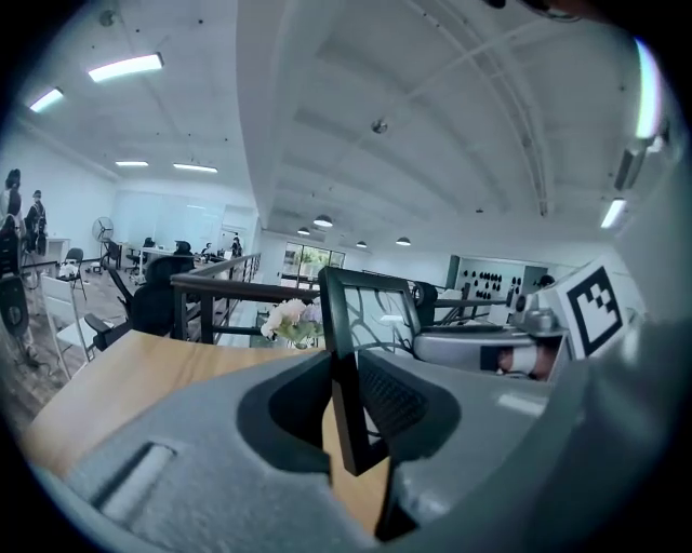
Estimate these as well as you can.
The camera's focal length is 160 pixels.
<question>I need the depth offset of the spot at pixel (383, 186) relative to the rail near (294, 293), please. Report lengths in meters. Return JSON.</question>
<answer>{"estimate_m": 3.57}</answer>
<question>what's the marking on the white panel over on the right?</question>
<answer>It has a black and white square fiducial-style marker.</answer>
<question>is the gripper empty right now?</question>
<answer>No, it's holding a dark-framed object between its jaws.</answer>
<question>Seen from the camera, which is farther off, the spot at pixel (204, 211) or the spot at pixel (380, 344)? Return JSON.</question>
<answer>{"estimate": "spot at pixel (204, 211)"}</answer>
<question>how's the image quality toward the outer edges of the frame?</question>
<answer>dark vignette, fisheye distortion</answer>
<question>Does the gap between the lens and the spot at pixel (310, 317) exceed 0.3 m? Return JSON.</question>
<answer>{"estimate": true}</answer>
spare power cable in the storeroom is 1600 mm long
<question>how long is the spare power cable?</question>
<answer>The spare power cable is 1600 mm long.</answer>
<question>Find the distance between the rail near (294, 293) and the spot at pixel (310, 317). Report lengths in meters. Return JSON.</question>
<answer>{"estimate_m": 0.32}</answer>
